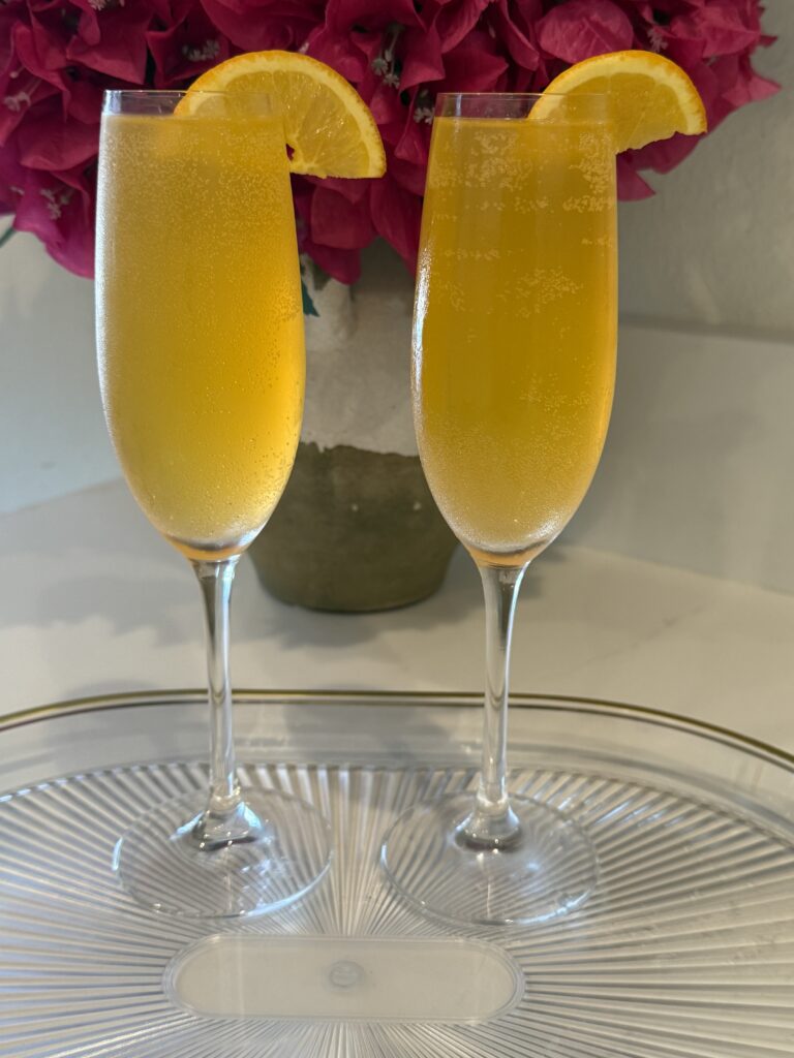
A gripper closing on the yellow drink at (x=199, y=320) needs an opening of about 5 cm.
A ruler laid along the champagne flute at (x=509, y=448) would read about 22 cm.
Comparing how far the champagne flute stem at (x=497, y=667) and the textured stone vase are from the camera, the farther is the textured stone vase.
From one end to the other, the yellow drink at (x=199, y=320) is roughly 12 cm.
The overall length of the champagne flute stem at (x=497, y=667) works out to 8 cm.
